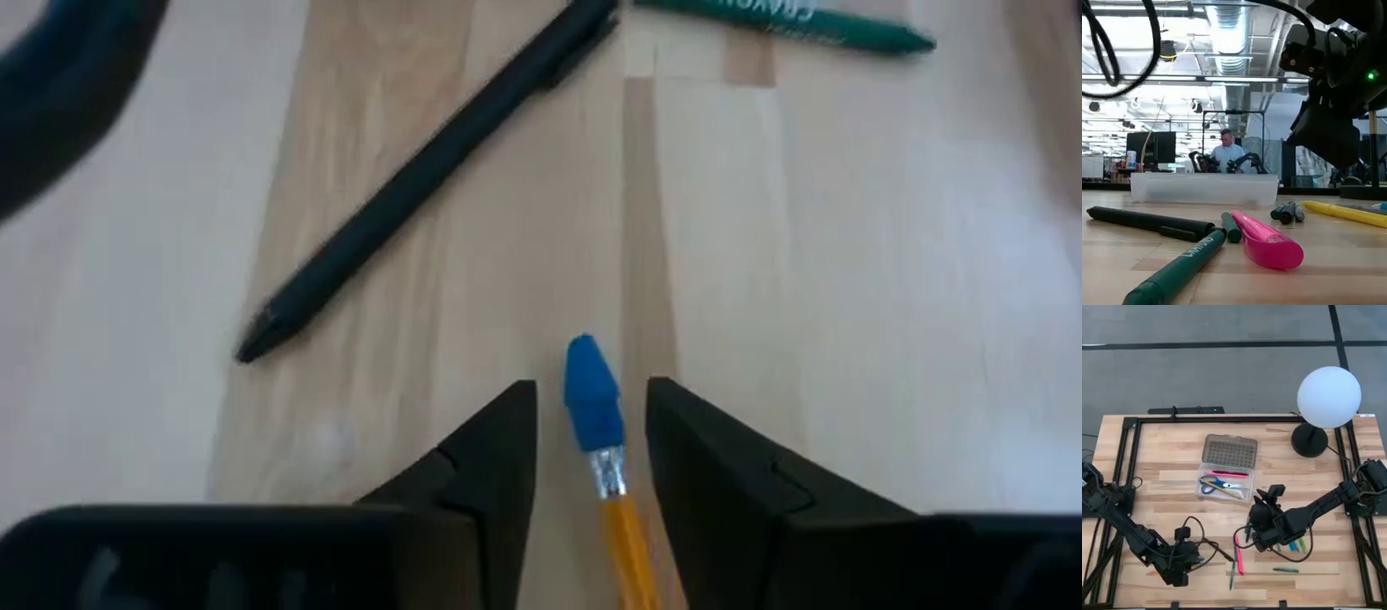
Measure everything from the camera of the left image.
Question: My fingers need to get to the black pen at (424,171). Left or right, up or down, forward or back, by how much each?
Answer: 40 mm left / 42 mm up / 42 mm forward

Question: How far is the blue cap at (587,387) from where the fingertips are?
Answer: 7 mm

